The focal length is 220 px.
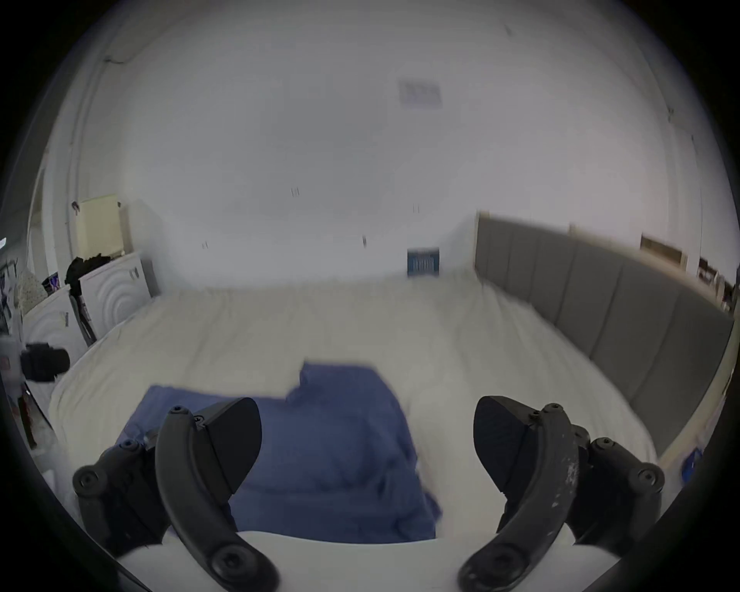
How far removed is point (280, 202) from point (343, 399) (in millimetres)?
1010

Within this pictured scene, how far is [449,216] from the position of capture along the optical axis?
106.0cm

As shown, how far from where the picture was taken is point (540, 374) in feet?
1.250

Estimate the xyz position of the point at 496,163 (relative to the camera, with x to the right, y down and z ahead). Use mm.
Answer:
(699, -737, 935)

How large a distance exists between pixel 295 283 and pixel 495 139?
1.395 meters

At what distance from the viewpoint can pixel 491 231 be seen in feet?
2.838

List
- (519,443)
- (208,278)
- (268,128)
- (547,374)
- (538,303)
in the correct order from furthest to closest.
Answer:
1. (208,278)
2. (268,128)
3. (538,303)
4. (547,374)
5. (519,443)

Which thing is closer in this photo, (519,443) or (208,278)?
(519,443)

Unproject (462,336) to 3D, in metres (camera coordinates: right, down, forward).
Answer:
(0.255, 0.111, 0.565)

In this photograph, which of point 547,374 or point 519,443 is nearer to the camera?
point 519,443

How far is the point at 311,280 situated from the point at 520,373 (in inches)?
41.27

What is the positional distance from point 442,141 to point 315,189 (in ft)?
2.304

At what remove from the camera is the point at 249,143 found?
0.861m

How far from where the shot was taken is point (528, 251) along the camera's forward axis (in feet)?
2.003

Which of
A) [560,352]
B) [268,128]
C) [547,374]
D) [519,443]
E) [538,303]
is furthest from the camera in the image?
[268,128]

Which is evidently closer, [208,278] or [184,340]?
[184,340]

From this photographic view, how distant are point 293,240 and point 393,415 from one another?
39.29 inches

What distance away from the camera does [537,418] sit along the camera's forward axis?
5.5 cm

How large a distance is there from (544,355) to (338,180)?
1089 millimetres

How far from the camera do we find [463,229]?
1088 millimetres

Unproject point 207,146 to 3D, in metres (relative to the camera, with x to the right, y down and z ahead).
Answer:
(-0.943, -0.866, 0.827)

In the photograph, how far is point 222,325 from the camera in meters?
0.686

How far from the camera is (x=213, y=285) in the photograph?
116.4cm
